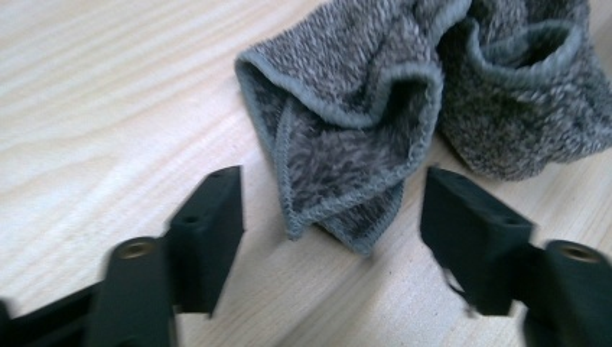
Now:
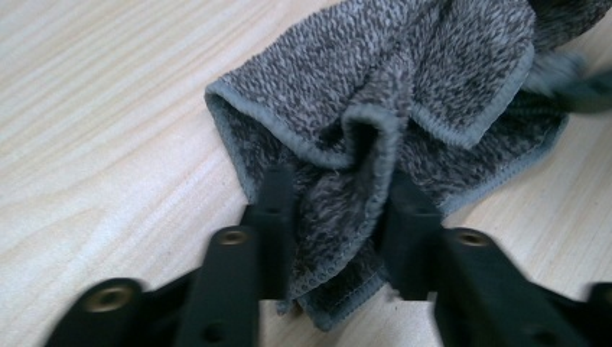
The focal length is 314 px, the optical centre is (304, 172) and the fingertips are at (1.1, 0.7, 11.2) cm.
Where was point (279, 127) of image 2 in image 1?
[307, 95]
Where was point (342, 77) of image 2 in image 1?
[358, 47]
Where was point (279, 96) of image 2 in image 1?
[309, 70]
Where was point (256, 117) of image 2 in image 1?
[287, 87]
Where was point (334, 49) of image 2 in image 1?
[355, 26]
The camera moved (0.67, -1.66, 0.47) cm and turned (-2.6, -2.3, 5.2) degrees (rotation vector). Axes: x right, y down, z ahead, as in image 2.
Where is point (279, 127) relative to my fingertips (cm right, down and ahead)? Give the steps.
Same point in image 1: (307, 95)
Lens distortion: small
Corrected for the turn = (307, 95) rotated by (2.6, 2.3, -5.2) degrees = (312, 79)
Shift in y = 79 − 127 = -48 px
Pixels from centre = 79 − 172 = -93 px
Depth = (focal length × move down − pixels from centre × move ahead) ÷ shift = (314 × (-1.66) − (-93) × 0.47) ÷ (-48) = (-521.24 − (-43.71)) ÷ (-48) = -477.53 ÷ (-48) = 9.9 cm
Right of the camera = (x − centre x) × depth ÷ focal length = (279 − 304) × 9.9 ÷ 314 = -0.8 cm
Down from the camera = (y − centre y) × depth ÷ focal length = (127 − 172) × 9.9 ÷ 314 = -1.4 cm
Offset = (right, down, depth) − fingertips = (-0.8, -1.4, 9.9) − (1.1, 0.7, 11.2) = (-1.9, -2.1, -1.3) cm
Between the fingers? no
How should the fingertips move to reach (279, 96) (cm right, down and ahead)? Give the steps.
Same point in image 1: (309, 70)
Lens distortion: small
Corrected for the turn = (309, 70) rotated by (2.6, 2.3, -5.2) degrees = (312, 53)
Shift in y = 53 − 96 = -43 px
Pixels from centre = 53 − 172 = -119 px
Depth = (focal length × move down − pixels from centre × move ahead) ÷ shift = (314 × (-1.66) − (-119) × 0.47) ÷ (-43) = (-521.24 − (-55.93)) ÷ (-43) = -465.31 ÷ (-43) = 10.8 cm
Right of the camera = (x − centre x) × depth ÷ focal length = (279 − 304) × 10.8 ÷ 314 = -0.9 cm
Down from the camera = (y − centre y) × depth ÷ focal length = (96 − 172) × 10.8 ÷ 314 = -2.6 cm
Offset = (right, down, depth) − fingertips = (-0.9, -2.6, 10.8) − (1.1, 0.7, 11.2) = (-2.0, -3.3, -0.4) cm
Between the fingers? no
